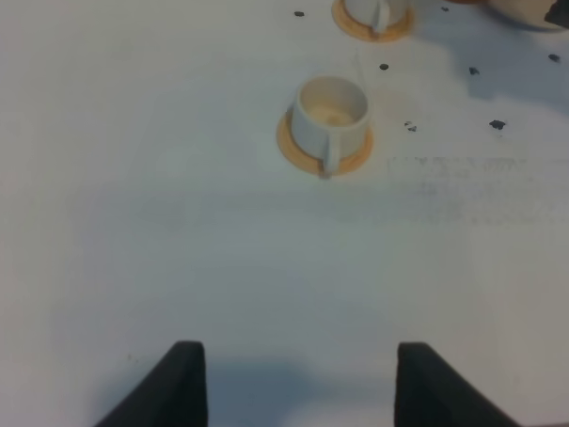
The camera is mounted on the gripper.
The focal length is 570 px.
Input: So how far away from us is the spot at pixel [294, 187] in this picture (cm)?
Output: 38.1 centimeters.
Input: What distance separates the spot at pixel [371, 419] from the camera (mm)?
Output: 299 millimeters.
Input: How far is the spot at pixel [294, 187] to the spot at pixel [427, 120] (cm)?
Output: 12.0 centimeters.
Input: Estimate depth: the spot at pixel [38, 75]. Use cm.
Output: 42.3 centimeters.
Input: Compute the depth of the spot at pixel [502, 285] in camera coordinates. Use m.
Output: 0.350 meters.
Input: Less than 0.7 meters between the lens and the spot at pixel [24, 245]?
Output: Yes.
